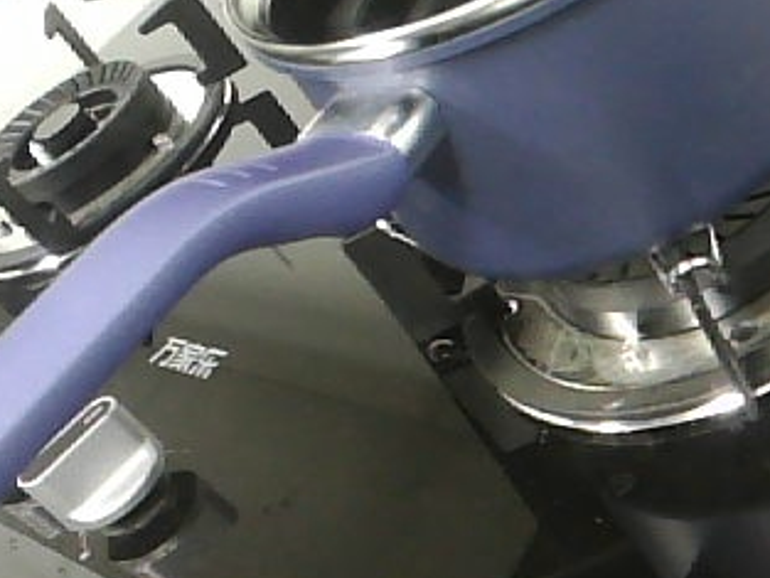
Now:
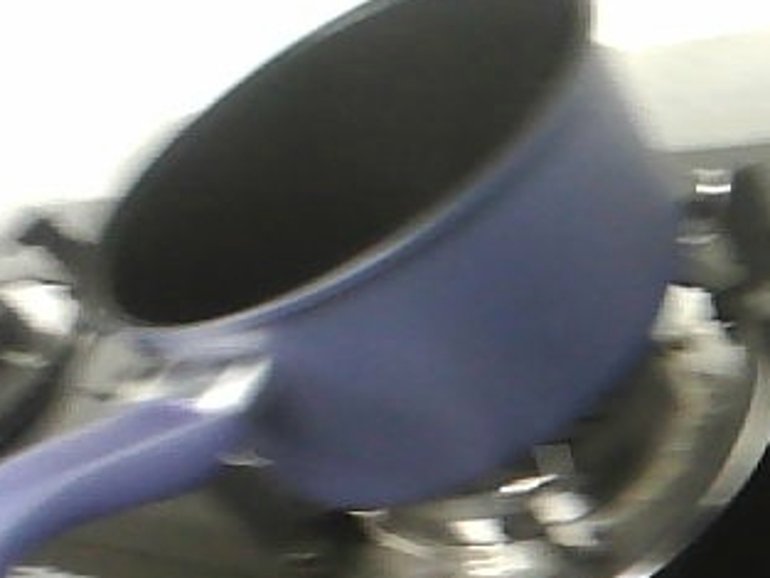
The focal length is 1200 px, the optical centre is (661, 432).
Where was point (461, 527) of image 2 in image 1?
[605, 318]
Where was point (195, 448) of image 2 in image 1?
[365, 184]
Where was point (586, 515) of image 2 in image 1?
[728, 314]
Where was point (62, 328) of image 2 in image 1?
[190, 114]
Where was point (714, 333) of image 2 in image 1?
out of view
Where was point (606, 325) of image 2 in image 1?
out of view
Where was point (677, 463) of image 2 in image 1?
out of view
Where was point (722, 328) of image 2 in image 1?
out of view
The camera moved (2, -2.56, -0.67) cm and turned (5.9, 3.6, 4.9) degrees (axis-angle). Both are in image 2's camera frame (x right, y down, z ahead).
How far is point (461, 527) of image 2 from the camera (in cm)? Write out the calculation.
Match in image 1: (605, 318)
Lens distortion: small
Without the rotation = (605, 318) rotated by (-5.9, -3.6, -4.9) degrees = (525, 450)
Shift in y = 450 - 527 = -77 px
Pixels from centre = 450 - 432 = 18 px
Depth = (focal length * move down - pixels from centre * move ahead) / shift = (1200 * (-2.56) - 18 * (-0.67)) / (-77) = (-3072 - (-12.06)) / (-77) = -3059.94 / (-77) = 39.7 cm
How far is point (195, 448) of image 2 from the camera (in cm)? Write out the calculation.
Match in image 1: (365, 184)
Lens distortion: small
Without the rotation = (365, 184) rotated by (-5.9, -3.6, -4.9) degrees = (274, 337)
Shift in y = 337 - 448 = -111 px
Pixels from centre = 337 - 432 = -95 px
Depth = (focal length * move down - pixels from centre * move ahead) / shift = (1200 * (-2.56) - (-95) * (-0.67)) / (-111) = (-3072 - 63.65) / (-111) = -3135.65 / (-111) = 28.2 cm
